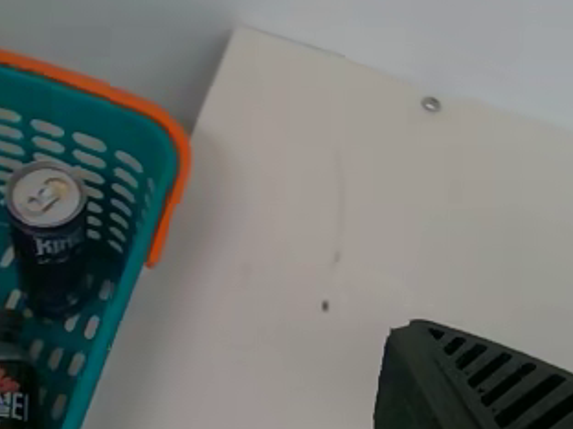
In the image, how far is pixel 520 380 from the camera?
100mm

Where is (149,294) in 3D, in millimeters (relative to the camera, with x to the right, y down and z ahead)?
(-90, 53, 465)

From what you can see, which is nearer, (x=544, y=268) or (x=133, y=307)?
(x=133, y=307)

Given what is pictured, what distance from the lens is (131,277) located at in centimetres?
40.0

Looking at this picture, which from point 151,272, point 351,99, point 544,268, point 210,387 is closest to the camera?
point 210,387

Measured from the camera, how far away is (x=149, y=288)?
46.8cm

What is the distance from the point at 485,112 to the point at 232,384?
31.6cm

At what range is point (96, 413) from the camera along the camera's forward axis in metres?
0.416

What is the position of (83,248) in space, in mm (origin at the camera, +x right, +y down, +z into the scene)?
(-145, 24, 501)

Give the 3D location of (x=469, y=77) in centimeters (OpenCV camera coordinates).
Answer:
(14.0, -10.5, 60.2)

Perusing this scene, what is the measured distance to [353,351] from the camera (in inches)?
18.87

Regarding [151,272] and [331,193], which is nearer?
[151,272]

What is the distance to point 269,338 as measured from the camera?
46.9cm

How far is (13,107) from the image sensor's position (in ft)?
1.671

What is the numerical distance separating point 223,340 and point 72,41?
348 millimetres

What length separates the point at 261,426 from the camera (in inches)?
17.23

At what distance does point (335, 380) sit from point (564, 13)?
0.301m

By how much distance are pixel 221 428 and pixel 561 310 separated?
26.0 cm

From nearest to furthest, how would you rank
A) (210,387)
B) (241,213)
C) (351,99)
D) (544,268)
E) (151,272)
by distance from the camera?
1. (210,387)
2. (151,272)
3. (241,213)
4. (544,268)
5. (351,99)

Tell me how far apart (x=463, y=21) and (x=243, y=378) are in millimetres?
310

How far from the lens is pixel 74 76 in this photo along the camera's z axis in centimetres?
49.1

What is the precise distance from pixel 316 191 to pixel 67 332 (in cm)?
23.6

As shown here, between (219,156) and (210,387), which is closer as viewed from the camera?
(210,387)
